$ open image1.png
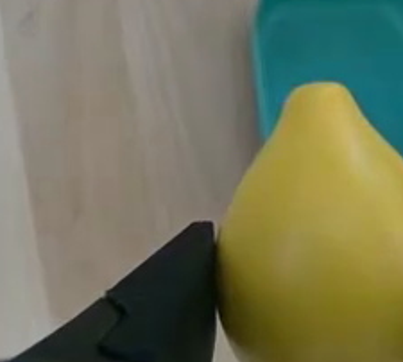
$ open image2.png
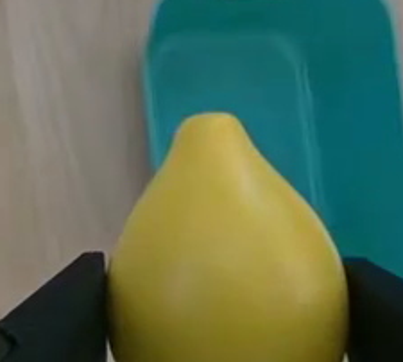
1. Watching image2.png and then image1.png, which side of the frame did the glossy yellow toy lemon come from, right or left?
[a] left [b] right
[a]
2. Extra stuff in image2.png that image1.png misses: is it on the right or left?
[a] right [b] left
[a]
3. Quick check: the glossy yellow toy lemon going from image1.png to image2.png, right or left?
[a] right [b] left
[b]
